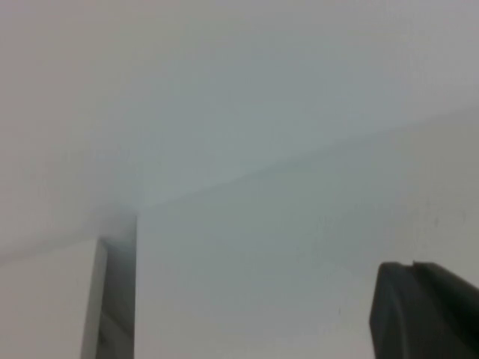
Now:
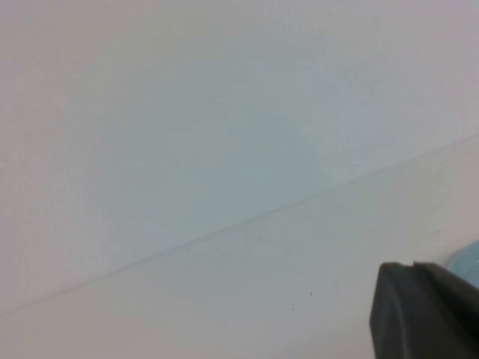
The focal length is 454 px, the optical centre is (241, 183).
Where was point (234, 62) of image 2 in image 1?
out of view
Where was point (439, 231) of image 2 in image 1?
out of view
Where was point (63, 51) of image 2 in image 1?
out of view
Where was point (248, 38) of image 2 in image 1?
out of view
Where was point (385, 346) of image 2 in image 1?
on the gripper
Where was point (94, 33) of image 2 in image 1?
out of view
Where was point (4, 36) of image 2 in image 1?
out of view
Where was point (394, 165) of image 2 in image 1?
out of view
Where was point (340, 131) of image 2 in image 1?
out of view
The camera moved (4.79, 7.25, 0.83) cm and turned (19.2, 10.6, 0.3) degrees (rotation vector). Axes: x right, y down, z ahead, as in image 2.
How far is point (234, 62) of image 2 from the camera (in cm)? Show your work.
Match in image 1: out of view, so can't triangulate
Depth ~ 42.0 cm
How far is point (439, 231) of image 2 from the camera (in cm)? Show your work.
Match in image 1: out of view, so can't triangulate
Depth ~ 42.9 cm
